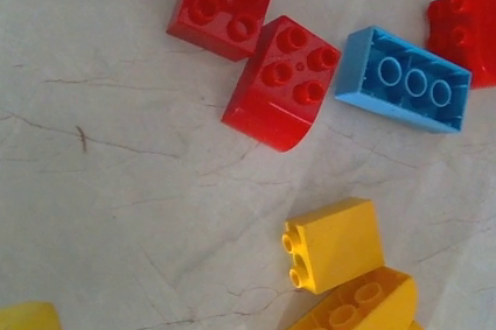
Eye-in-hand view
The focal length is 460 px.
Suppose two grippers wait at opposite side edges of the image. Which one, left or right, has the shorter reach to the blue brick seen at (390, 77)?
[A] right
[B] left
[A] right

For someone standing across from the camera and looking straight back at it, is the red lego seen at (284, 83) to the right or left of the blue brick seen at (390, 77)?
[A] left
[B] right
[B] right

